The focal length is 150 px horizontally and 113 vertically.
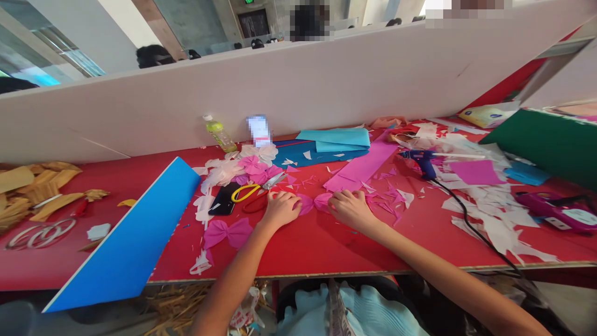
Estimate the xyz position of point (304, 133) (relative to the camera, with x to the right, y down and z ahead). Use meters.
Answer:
(0.025, -0.196, 0.644)

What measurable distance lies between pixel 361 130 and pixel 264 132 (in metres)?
0.39

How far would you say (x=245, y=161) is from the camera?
1.758ft

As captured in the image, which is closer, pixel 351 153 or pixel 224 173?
pixel 224 173

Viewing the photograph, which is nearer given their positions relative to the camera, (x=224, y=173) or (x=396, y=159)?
(x=224, y=173)

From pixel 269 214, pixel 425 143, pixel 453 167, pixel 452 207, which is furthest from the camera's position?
pixel 425 143

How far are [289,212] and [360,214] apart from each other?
153 mm

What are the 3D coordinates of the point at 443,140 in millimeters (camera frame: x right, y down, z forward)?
(472, -121, 532)

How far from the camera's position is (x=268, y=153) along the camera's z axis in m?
0.58

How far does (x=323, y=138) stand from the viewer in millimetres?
613

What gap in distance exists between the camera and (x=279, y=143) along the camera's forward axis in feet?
1.99

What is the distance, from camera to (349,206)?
0.32 meters

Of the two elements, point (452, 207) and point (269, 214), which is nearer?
point (269, 214)

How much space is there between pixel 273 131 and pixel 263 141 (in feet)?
0.35

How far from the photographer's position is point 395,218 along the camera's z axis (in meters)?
0.37

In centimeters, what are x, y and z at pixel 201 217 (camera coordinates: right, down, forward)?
(-28.1, 19.0, 39.6)

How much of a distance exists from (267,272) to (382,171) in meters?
0.47

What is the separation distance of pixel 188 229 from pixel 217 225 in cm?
9.0

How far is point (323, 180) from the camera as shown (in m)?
0.48

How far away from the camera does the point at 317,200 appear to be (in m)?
0.41

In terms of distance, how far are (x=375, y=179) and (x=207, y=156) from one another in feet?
2.27

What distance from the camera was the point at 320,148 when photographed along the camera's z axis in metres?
0.59

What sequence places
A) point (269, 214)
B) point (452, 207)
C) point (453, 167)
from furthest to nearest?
point (453, 167), point (452, 207), point (269, 214)
